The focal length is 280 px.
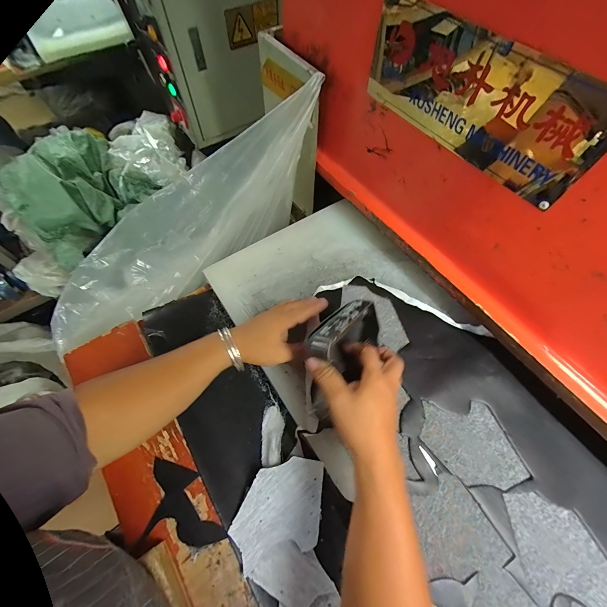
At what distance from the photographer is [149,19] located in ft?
2.083

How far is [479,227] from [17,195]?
45.20 inches

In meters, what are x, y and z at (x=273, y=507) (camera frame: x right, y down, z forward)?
(-0.037, 0.256, 0.357)

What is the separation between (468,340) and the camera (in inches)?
17.32

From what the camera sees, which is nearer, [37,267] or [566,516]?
[566,516]

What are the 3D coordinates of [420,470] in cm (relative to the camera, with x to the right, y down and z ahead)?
(15.0, 21.4, 36.4)

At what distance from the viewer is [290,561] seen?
0.337 m

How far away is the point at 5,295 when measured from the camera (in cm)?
102.2

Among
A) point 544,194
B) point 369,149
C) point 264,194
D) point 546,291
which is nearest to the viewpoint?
point 544,194

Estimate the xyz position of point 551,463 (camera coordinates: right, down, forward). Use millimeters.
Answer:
(322, 208, 369)

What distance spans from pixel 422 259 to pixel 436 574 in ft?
1.305

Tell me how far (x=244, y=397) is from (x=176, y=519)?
16.1 cm

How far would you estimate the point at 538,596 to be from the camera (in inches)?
12.25

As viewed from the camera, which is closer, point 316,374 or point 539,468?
point 316,374

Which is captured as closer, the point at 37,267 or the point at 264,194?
the point at 264,194

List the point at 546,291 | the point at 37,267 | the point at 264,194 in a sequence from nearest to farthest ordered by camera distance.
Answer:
the point at 546,291 → the point at 264,194 → the point at 37,267

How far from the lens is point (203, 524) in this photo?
34.7 centimetres

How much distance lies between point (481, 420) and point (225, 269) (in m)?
0.451

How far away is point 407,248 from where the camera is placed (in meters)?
0.460

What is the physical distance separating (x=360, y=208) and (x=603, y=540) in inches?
21.38

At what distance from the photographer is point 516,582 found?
317 mm

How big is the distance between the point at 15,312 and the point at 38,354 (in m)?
0.171

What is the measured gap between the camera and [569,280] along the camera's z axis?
1.002ft
